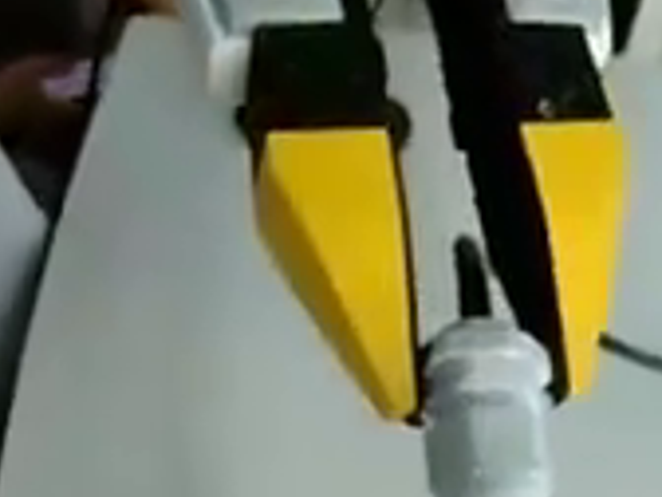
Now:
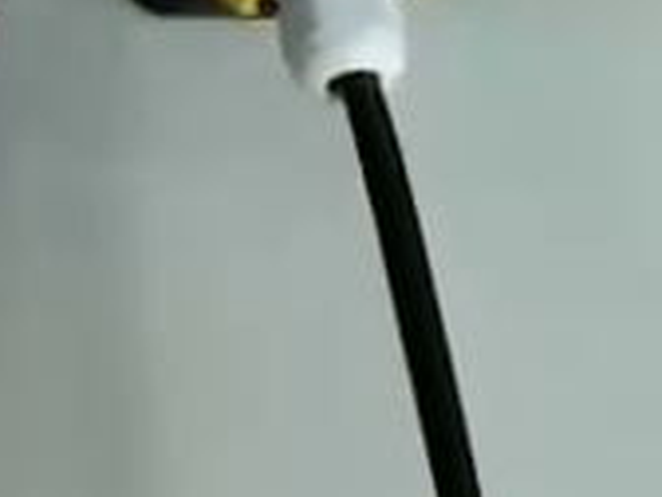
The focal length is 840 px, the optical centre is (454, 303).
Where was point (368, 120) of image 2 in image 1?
moved
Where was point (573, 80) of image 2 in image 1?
out of view
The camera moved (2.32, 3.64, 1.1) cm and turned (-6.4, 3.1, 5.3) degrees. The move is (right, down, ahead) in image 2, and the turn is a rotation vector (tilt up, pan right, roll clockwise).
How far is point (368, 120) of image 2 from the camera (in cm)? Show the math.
In image 1: it moved, so can't triangulate
Depth by eye ≈ 12.1 cm
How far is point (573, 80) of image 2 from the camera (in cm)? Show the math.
In image 1: out of view, so can't triangulate
Depth by eye ≈ 45.2 cm
